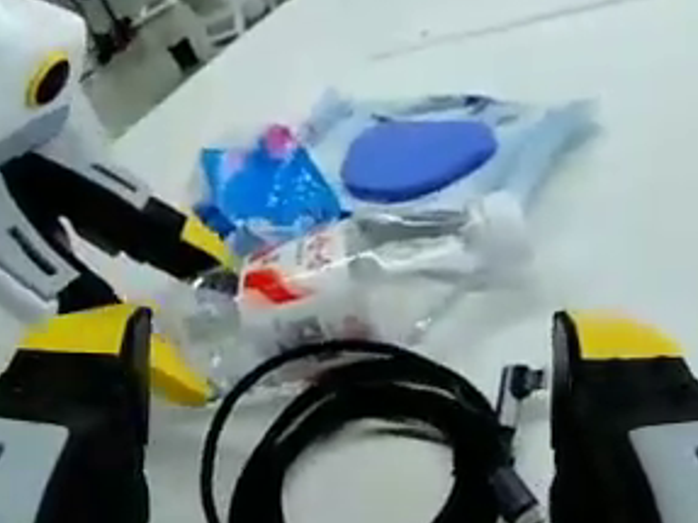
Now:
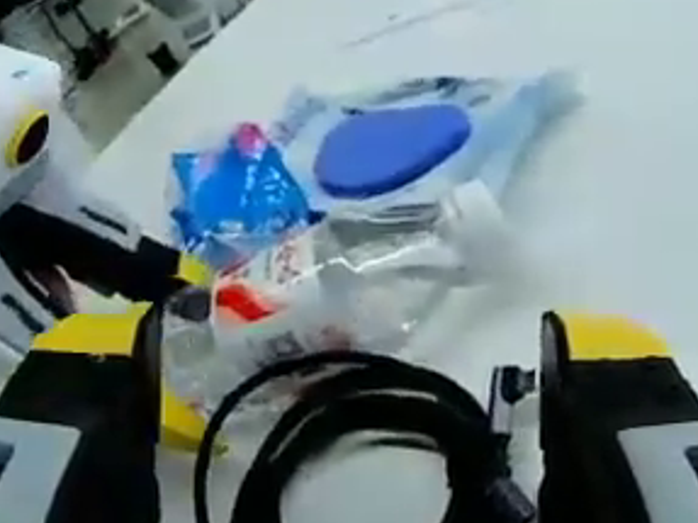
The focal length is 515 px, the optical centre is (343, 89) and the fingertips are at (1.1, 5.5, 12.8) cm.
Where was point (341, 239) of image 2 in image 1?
[369, 237]
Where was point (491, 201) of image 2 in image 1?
[517, 212]
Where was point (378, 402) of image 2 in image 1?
[389, 392]
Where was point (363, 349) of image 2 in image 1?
[381, 340]
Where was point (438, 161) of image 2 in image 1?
[463, 174]
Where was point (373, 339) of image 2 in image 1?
[390, 333]
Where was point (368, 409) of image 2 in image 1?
[378, 399]
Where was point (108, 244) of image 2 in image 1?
[116, 199]
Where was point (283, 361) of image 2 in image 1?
[304, 344]
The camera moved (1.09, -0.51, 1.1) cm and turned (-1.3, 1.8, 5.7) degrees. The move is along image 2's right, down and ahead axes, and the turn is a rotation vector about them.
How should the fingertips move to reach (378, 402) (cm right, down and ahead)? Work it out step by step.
In image 1: (389, 392)
Lens distortion: too large to triangulate
Estimated depth ≈ 15.8 cm
Right of the camera ≈ 1.2 cm
Down from the camera ≈ 11.1 cm
Offset = (right, down, depth) - fingertips = (1.2, 11.1, 15.8) - (1.1, 5.5, 12.8) = (0.1, 5.6, 3.0) cm
If I closed now, would that point be between the fingertips? no
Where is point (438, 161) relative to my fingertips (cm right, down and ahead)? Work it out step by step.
In image 1: (463, 174)
Lens distortion: too large to triangulate
Estimated depth ≈ 26.7 cm
Right of the camera ≈ 5.1 cm
Down from the camera ≈ 3.8 cm
Offset = (right, down, depth) - fingertips = (5.1, 3.8, 26.7) - (1.1, 5.5, 12.8) = (4.0, -1.7, 13.9) cm
If I closed now, would that point be between the fingertips? no
